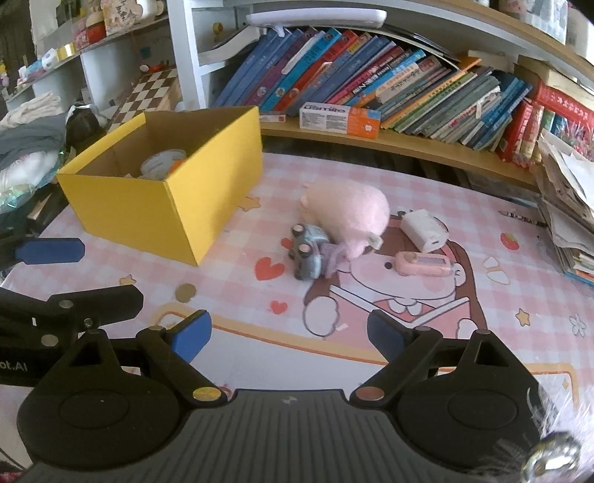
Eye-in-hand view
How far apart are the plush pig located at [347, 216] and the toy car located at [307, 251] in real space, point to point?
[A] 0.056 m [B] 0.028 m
A

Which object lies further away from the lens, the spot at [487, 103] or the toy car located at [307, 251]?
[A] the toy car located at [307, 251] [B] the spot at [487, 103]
B

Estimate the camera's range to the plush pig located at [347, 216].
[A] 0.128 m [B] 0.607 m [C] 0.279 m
C

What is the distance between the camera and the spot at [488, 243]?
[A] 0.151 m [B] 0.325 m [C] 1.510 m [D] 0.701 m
B

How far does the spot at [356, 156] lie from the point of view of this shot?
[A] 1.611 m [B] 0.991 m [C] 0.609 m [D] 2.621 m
C

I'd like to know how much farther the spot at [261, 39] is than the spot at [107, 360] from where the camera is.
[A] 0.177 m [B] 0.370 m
B

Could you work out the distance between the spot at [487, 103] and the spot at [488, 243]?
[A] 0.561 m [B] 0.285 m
B

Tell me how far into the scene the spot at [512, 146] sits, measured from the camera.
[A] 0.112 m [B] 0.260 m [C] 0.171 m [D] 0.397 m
D

